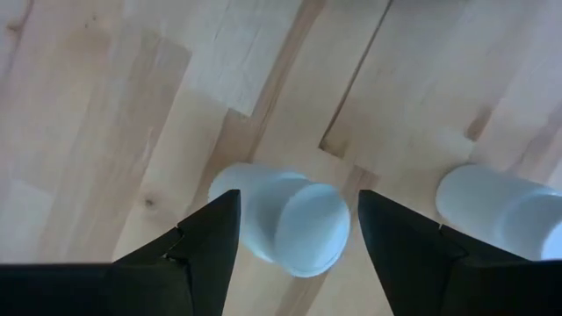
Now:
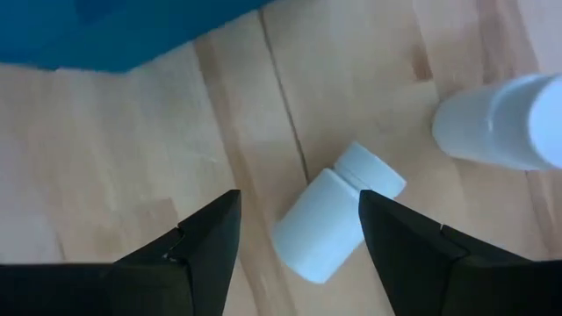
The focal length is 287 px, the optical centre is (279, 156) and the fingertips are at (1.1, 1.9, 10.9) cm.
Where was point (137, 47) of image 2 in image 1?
out of view
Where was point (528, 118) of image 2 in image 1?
[549, 233]
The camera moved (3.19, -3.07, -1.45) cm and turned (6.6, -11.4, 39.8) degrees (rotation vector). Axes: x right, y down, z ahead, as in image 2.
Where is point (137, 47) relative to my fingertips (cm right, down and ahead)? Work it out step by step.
In image 1: out of view, so can't triangulate
Depth ~ 15.3 cm
Right of the camera = (x - centre x) * depth / focal length = (137 - 279) * 15.3 / 287 = -7.6 cm
Down from the camera = (y - centre y) * depth / focal length = (47 - 156) * 15.3 / 287 = -5.8 cm
Offset = (right, down, depth) - fingertips = (-7.6, -5.8, 15.3) - (1.1, 1.9, 10.9) = (-8.7, -7.7, 4.4) cm
Is that point where the fingertips would close? no
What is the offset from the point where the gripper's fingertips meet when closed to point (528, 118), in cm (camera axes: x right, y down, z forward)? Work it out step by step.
In image 1: (549, 233)
Lens distortion: small
Without the rotation = (549, 233) rotated by (-6.6, 11.4, -39.8) degrees = (674, 25)
Disparity in x = 674 - 528 = 146 px
Pixels from centre = 674 - 279 = 395 px
Depth = (focal length * move right - pixels from centre * move ahead) / disparity = (287 * 3.19 - 395 * (-1.45)) / 146 = (915.53 - (-572.75)) / 146 = 1488.28 / 146 = 10.2 cm
Right of the camera ~ 9.0 cm
Down from the camera ~ -1.3 cm
Offset = (right, down, depth) - fingertips = (9.0, -1.3, 10.2) - (1.1, 1.9, 10.9) = (7.9, -3.2, -0.7) cm
Is that point where the fingertips would close? no
